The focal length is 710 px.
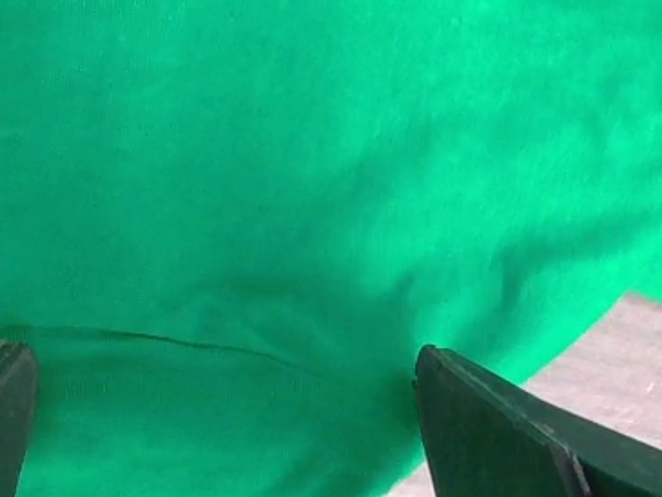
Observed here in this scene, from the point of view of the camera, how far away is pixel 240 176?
16.5 centimetres

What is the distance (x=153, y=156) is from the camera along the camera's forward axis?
0.511 feet

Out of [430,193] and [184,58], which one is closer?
[184,58]

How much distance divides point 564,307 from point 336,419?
74mm

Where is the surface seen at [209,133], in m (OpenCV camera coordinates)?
(-0.028, -0.026, 0.161)

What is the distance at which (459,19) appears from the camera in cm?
18.7

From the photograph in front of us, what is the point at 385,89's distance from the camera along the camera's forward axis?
17.9cm

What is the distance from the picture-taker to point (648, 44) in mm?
211

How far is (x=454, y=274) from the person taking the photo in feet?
0.628

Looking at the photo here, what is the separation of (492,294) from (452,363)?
0.067 m

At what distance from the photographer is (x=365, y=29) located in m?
0.175

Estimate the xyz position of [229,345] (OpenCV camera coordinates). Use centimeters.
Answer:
(-2.4, 2.3, 16.6)

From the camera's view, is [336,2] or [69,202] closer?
[69,202]

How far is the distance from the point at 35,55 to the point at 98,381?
0.235 ft

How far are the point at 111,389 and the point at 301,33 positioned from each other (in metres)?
0.093

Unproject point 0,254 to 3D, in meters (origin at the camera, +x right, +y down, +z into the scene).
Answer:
(-0.069, 0.001, 0.143)

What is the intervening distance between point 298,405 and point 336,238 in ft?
0.137

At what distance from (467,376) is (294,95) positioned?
7.9cm

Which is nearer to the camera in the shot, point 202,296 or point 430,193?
point 202,296

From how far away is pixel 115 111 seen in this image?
0.151 meters

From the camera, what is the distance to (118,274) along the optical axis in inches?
6.07
